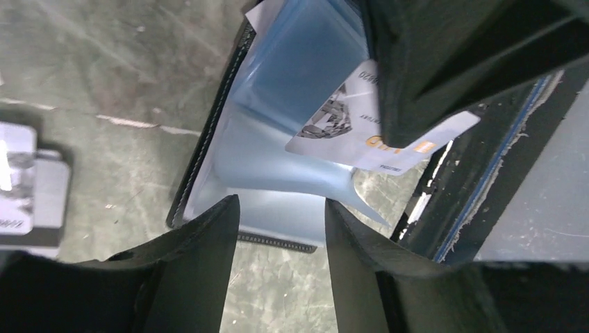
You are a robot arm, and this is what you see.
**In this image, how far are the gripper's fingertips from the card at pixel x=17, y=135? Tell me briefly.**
The distance from the fingertips to the card at pixel x=17, y=135 is 0.115 m.

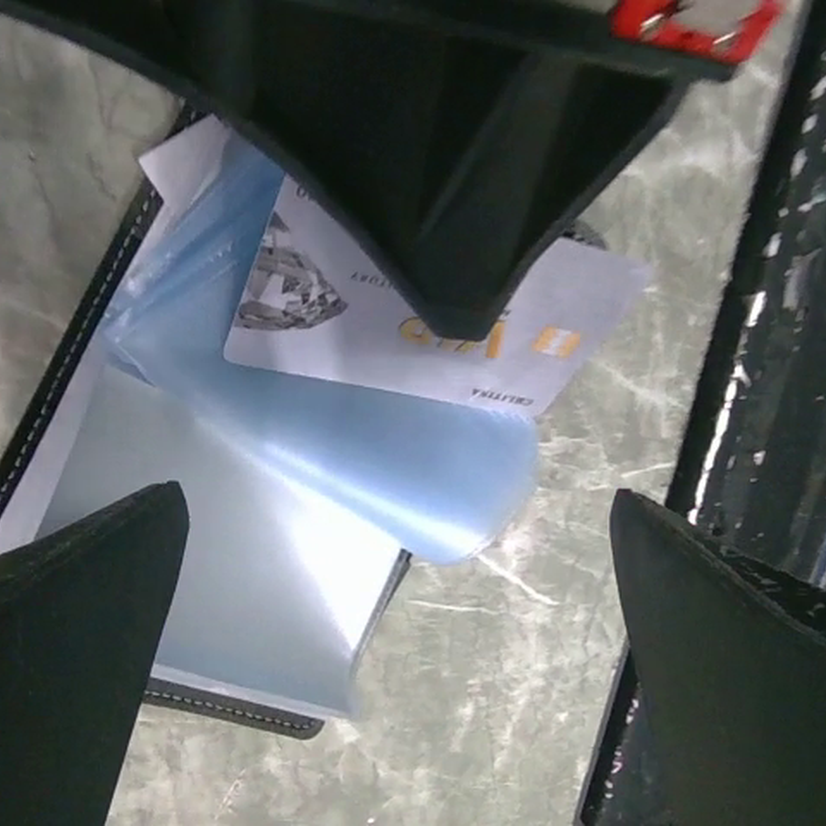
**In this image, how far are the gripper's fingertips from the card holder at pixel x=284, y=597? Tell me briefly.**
The distance from the fingertips to the card holder at pixel x=284, y=597 is 0.069 m.

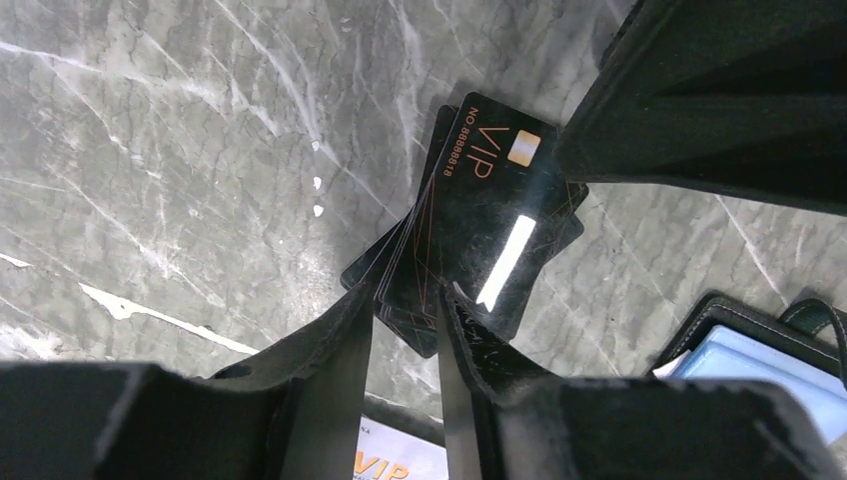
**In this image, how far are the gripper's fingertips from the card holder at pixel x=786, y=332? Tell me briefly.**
The distance from the fingertips to the card holder at pixel x=786, y=332 is 0.175 m.

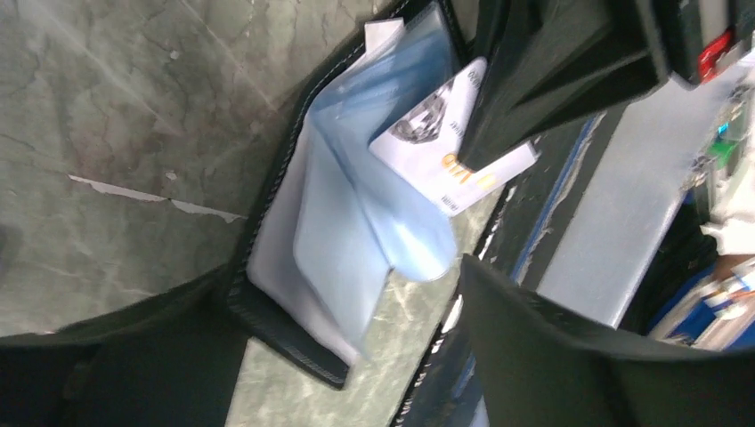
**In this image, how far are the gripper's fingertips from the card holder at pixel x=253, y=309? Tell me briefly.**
The distance from the fingertips to the card holder at pixel x=253, y=309 is 0.044 m.

